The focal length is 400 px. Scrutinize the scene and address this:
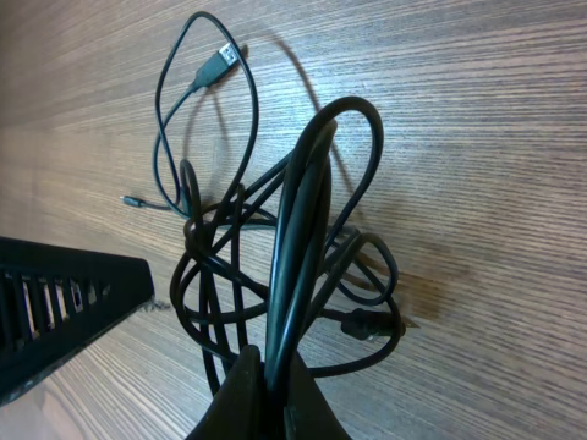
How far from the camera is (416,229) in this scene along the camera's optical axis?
19.9cm

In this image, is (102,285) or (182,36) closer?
(102,285)

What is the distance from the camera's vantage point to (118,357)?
1.243ft

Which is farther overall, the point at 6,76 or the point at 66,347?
the point at 6,76

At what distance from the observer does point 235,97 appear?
0.911 ft

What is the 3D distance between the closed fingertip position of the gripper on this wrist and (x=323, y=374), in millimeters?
143

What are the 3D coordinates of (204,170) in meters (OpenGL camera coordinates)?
(-0.067, 0.037, -0.298)

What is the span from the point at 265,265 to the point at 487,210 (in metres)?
0.14

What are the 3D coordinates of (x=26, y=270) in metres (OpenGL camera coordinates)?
(-0.090, -0.017, -0.128)

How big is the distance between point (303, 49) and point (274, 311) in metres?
0.20

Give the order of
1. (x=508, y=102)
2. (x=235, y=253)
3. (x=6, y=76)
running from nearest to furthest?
(x=508, y=102) → (x=235, y=253) → (x=6, y=76)

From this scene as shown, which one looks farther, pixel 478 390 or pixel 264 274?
pixel 264 274

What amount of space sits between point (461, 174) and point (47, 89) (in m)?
0.52

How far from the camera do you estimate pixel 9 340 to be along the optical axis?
121 millimetres

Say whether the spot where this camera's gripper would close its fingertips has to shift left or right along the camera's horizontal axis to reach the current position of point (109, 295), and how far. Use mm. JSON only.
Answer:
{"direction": "left", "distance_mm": 62}

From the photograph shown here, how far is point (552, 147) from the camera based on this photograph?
16.5 cm

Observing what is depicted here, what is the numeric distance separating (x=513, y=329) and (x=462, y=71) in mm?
117

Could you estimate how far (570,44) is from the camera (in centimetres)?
16.1

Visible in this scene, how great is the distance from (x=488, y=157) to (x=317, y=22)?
0.419 feet

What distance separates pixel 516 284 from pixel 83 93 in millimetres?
445

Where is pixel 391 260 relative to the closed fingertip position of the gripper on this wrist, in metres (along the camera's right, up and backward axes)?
(0.055, 0.014, -0.110)

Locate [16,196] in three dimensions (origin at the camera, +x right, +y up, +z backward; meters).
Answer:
(-0.410, 0.035, -0.561)

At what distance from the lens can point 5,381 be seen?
11.6cm

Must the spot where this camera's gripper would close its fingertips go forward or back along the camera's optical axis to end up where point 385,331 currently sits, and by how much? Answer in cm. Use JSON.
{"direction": "forward", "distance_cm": 10.7}

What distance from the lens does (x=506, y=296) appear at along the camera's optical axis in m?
0.17

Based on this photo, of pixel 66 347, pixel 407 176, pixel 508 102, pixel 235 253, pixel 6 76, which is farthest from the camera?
pixel 6 76

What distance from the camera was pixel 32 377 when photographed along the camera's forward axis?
12.3cm
